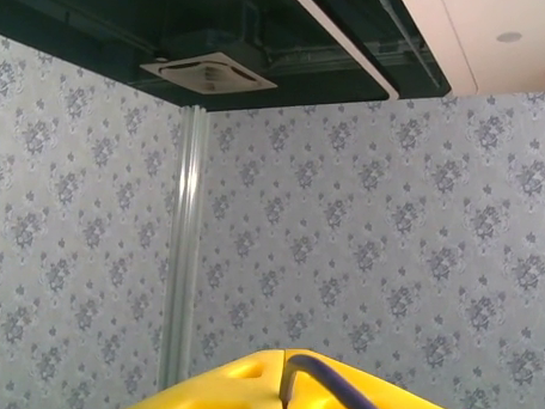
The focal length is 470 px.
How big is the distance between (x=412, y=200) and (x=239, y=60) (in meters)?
3.258

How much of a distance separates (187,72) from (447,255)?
3729mm

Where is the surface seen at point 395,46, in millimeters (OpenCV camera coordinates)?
(905, -1169, 3433)

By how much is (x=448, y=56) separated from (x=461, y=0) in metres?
0.787

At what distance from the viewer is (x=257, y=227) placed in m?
0.847

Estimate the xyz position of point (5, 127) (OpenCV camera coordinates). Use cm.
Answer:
(-35.0, -10.1, 61.3)

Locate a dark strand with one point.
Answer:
(350, 408)

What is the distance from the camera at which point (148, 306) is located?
85.9 cm

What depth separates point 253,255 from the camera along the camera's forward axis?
0.848 meters

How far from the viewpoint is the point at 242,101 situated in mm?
4733

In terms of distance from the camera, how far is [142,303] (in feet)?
2.775

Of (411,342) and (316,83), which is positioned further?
(316,83)

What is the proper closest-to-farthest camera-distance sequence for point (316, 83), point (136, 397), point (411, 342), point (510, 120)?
point (510, 120) < point (411, 342) < point (136, 397) < point (316, 83)

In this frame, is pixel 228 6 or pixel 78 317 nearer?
pixel 78 317

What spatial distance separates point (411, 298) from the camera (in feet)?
2.326

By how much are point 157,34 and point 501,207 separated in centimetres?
385.1

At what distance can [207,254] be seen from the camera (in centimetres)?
89.7

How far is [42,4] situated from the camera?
3283mm
